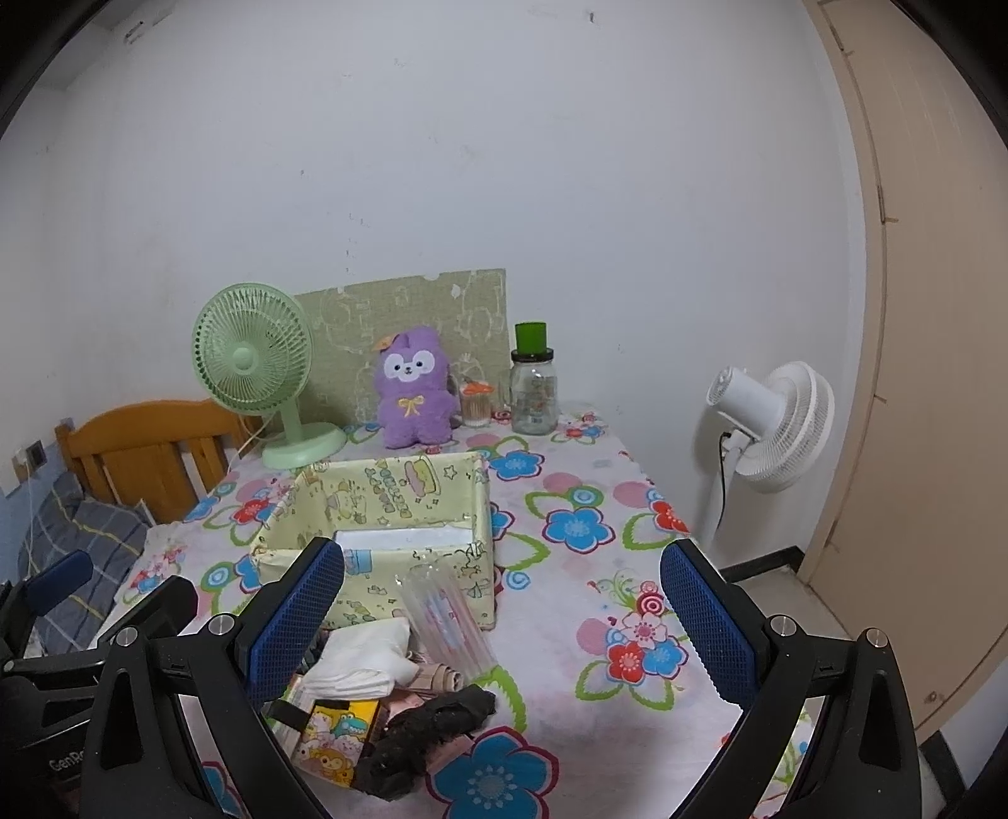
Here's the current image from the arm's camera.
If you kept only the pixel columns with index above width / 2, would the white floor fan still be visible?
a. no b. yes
b.
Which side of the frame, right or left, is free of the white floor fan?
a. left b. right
a.
